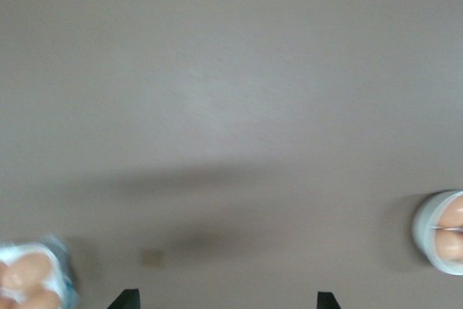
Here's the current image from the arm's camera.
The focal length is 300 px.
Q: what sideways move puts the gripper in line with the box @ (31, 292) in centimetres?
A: 23.8 cm to the left
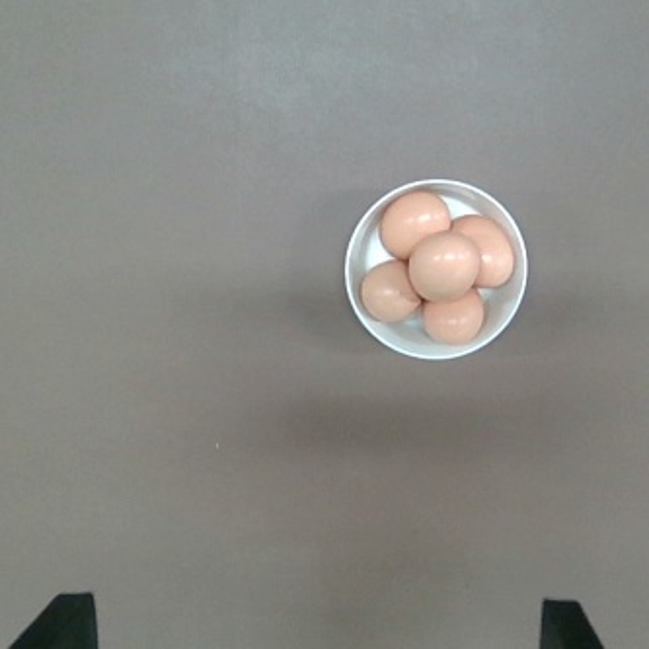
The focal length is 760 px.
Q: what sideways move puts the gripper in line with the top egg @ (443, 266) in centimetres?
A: 5.7 cm to the right
